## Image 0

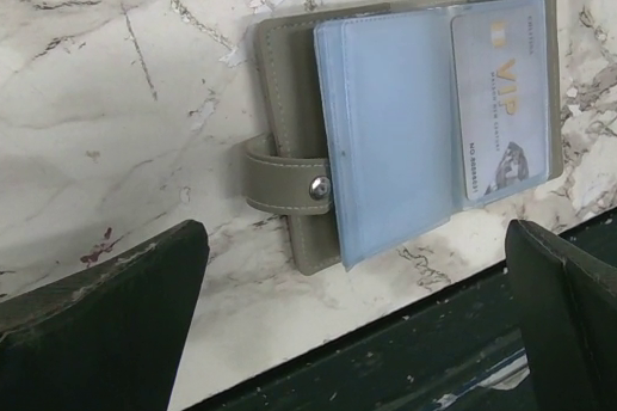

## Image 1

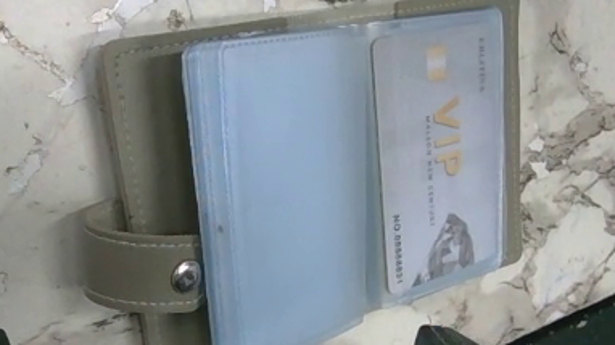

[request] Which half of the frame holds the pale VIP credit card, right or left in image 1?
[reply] Right.
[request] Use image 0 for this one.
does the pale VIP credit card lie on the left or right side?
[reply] Right.
